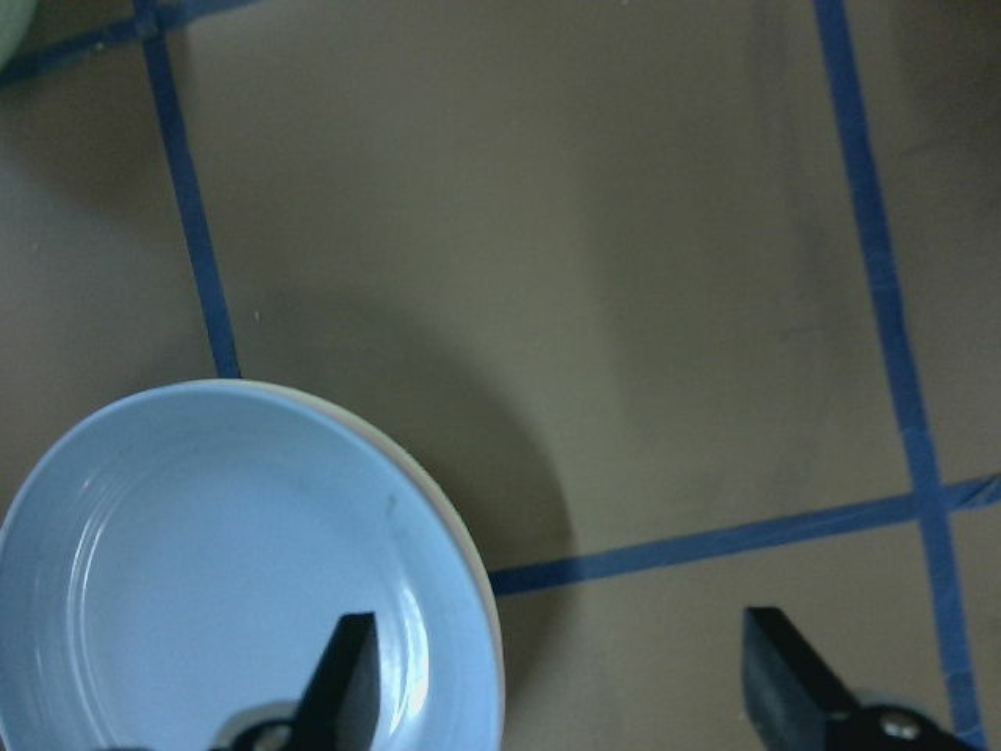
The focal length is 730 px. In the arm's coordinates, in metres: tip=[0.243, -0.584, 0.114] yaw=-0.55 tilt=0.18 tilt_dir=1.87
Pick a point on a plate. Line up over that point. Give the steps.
Plate: pixel (190, 543)
Spot straight below the gripper: (577, 530)
Error right in the picture ≈ -0.153 m
Error up in the picture ≈ -0.006 m
Picture right, in the arm's axes = (cos(yaw), sin(yaw)) = (cos(-0.55), sin(-0.55)) = (0.853, -0.523)
Picture up, in the arm's axes = (-sin(yaw), cos(yaw)) = (0.523, 0.853)
Move = error right * picture right + error up * picture up = -0.153 * (0.853, -0.523) + (-0.006) * (0.523, 0.853) = (-0.134, 0.075) m
Target = tip + move = (0.243, -0.584) + (-0.134, 0.075) = (0.109, -0.509) m
Distance to move = sqrt((-0.134)^2 + 0.075^2) = 0.154 m
Lined up before moving (within 0.02 m)? 0.154 >= 0.02, so no
